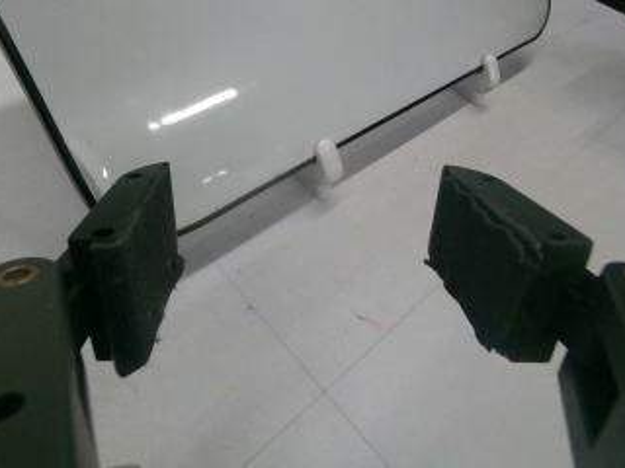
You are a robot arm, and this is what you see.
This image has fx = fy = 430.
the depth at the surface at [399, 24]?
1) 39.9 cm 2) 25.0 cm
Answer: 2) 25.0 cm
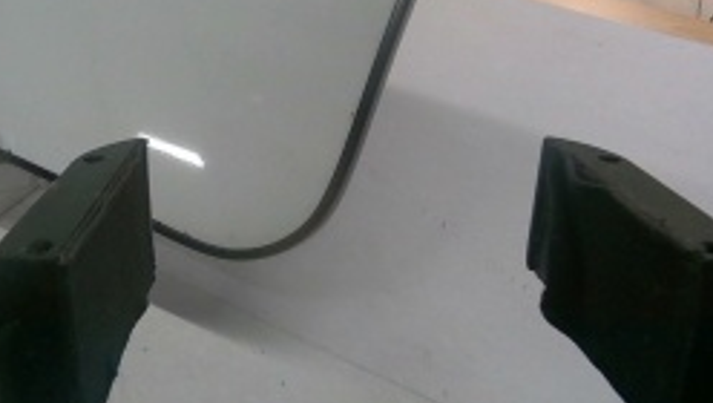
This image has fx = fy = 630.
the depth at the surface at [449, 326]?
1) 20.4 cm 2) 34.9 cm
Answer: 1) 20.4 cm
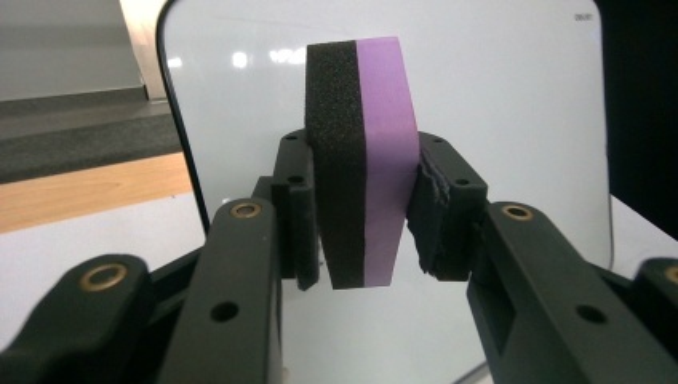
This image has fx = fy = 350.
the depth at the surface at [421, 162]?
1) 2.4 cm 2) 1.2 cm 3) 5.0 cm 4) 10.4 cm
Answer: 4) 10.4 cm
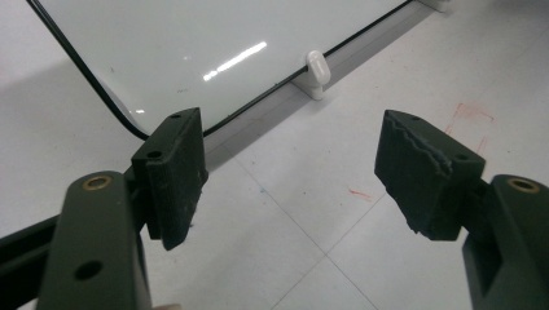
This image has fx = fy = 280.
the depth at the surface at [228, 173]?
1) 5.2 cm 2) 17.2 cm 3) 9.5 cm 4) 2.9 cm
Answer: 2) 17.2 cm
